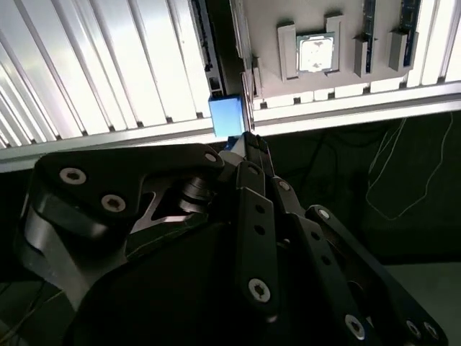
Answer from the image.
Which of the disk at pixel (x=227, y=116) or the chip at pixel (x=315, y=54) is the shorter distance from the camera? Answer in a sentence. The nearer to the camera, of the disk at pixel (x=227, y=116) and the chip at pixel (x=315, y=54), is the disk.
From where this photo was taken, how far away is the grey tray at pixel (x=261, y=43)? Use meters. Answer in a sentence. The range from the camera to the grey tray at pixel (x=261, y=43) is 0.298 m.
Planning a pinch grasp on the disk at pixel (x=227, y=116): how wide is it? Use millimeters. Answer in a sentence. Edge to edge, the disk at pixel (x=227, y=116) spans 20 mm.
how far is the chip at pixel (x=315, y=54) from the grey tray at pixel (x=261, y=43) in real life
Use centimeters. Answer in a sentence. The straight-line distance between the grey tray at pixel (x=261, y=43) and the chip at pixel (x=315, y=54) is 5.7 cm.
